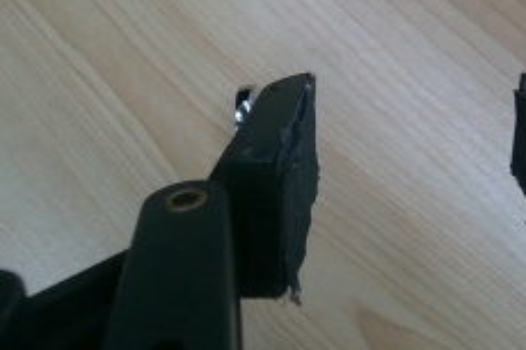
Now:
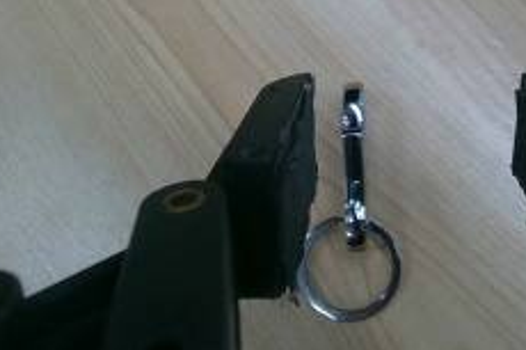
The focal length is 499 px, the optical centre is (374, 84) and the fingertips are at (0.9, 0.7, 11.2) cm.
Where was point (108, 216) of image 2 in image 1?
[48, 218]
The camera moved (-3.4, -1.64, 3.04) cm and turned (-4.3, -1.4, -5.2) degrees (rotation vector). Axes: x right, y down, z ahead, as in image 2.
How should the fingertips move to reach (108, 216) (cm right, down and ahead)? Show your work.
In image 1: (48, 218)
Lens distortion: small
With the camera's turn undone = (48, 218) rotated by (4.3, 1.4, 5.2) degrees = (61, 148)
Disparity in y = 148 - 216 = -68 px
Pixels from centre = 148 - 84 = 64 px
Depth = (focal length * move down - pixels from centre * move ahead) / disparity = (499 * (-1.64) - 64 * 3.04) / (-68) = (-818.36 - 194.56) / (-68) = -1012.92 / (-68) = 14.9 cm
Right of the camera = (x - centre x) * depth / focal length = (108 - 374) * 14.9 / 499 = -7.9 cm
Down from the camera = (y - centre y) * depth / focal length = (216 - 84) * 14.9 / 499 = 3.9 cm
From the fingertips = (right, down, depth) - fingertips = (-7.9, 3.9, 14.9) - (0.9, 0.7, 11.2) = (-8.8, 3.2, 3.7) cm
If I closed now, would that point be between the fingertips? no
